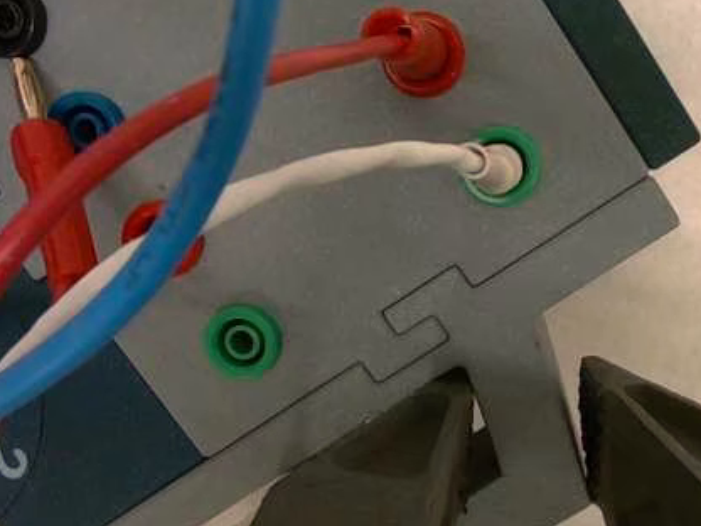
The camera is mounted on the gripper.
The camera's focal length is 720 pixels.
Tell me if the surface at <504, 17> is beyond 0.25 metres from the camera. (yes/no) no
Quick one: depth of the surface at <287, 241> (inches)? Close to 5.2 inches.
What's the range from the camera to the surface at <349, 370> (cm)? I'd say 13.5 centimetres.
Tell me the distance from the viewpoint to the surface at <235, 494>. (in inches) I'd say 5.8 inches.
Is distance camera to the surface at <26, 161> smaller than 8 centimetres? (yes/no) no
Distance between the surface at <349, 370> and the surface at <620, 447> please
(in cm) Straight line: 5.2 centimetres.
